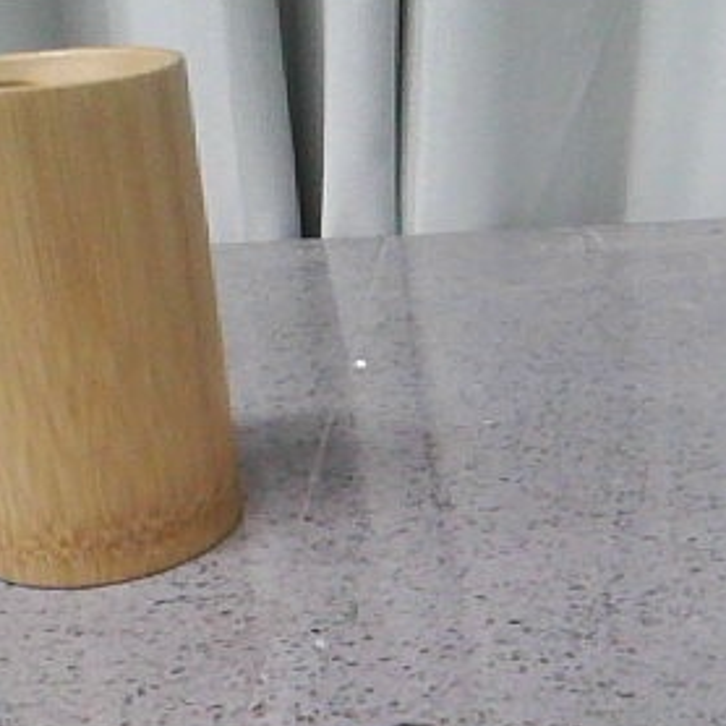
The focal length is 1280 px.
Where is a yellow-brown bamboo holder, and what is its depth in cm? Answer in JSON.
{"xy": [40, 171], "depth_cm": 29.7}
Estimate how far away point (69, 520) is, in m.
0.33
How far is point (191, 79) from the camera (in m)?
0.65
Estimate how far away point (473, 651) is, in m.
0.30
